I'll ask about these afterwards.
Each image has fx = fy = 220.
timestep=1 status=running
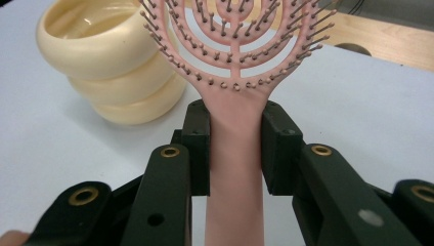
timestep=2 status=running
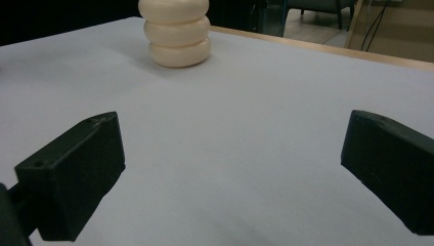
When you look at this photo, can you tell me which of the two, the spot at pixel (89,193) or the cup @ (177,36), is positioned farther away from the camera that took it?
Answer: The cup @ (177,36).
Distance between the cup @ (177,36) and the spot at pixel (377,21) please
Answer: 53.5 in.
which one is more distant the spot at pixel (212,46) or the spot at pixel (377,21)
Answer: The spot at pixel (377,21).
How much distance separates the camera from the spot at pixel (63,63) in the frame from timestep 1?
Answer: 6.1 in.
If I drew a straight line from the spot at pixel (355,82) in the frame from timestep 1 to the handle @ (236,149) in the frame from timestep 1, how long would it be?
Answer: 8.1 in.
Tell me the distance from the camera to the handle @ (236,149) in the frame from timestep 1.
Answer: 3.3 in.
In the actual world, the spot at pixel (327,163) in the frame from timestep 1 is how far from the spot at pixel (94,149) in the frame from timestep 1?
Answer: 8.5 in.
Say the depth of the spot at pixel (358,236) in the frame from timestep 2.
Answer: 5.3 in.
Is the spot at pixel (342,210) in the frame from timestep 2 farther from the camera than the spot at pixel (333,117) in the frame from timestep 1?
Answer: No.
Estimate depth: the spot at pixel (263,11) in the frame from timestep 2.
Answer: 59.5 in.
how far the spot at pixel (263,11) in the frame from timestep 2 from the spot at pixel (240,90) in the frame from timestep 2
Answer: 57.1 in.
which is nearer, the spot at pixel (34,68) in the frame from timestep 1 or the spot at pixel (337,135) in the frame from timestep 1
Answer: The spot at pixel (337,135) in the frame from timestep 1.
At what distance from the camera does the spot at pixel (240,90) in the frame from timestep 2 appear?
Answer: 11.2 in.
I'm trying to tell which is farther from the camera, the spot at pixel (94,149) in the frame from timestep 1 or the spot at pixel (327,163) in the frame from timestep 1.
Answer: The spot at pixel (94,149) in the frame from timestep 1.
